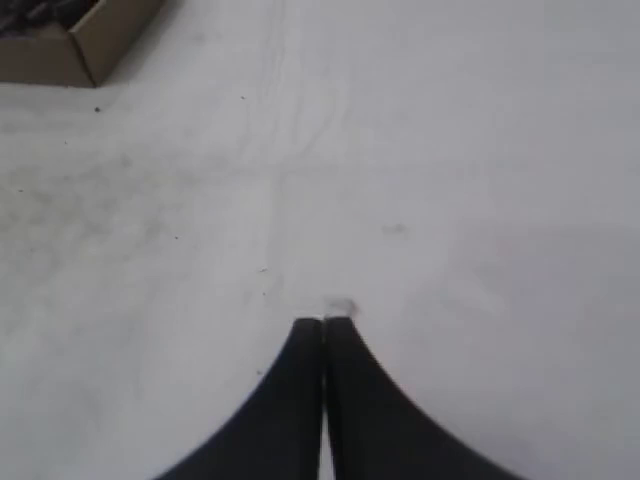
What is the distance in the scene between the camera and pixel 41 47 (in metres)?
0.33

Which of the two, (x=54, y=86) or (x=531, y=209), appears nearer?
(x=531, y=209)

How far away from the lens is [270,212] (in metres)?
0.26

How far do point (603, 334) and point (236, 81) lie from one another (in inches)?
10.21

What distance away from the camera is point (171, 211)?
0.875 ft

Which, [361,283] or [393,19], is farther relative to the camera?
[393,19]

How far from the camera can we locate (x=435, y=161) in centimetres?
27.8

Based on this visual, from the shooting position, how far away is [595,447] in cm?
18.3

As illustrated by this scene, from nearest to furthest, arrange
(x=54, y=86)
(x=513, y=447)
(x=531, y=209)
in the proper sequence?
1. (x=513, y=447)
2. (x=531, y=209)
3. (x=54, y=86)

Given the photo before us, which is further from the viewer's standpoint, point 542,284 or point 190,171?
point 190,171

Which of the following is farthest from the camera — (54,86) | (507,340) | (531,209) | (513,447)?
(54,86)

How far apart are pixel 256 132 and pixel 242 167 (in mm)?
30

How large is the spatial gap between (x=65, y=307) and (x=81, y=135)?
0.407 feet

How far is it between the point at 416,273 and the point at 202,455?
0.590 ft

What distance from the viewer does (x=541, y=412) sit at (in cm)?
19.1

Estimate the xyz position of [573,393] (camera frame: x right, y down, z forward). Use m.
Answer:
(0.100, 0.069, 0.195)

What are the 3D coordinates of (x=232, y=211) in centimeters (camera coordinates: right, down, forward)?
(-4.7, -0.3, 26.4)

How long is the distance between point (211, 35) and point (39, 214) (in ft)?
0.61

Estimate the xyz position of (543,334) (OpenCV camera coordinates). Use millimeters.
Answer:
(95, 50, 211)

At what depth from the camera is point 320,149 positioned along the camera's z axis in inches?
11.38

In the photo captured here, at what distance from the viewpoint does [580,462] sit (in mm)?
180

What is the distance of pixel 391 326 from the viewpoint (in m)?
0.22

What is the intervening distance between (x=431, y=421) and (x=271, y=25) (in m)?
0.36
